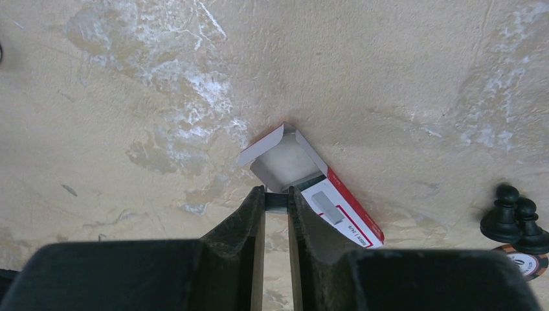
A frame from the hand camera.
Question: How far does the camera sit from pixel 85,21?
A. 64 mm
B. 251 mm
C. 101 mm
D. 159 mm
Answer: D

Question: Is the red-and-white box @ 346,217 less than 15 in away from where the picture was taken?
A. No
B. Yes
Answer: B

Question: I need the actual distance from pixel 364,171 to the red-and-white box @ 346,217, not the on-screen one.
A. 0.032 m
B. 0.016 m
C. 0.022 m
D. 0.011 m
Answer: A

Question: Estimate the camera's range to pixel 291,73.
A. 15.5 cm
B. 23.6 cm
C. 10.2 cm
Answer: A

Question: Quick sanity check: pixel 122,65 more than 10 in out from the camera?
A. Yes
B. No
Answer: B

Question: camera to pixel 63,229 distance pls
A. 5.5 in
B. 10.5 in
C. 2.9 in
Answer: B

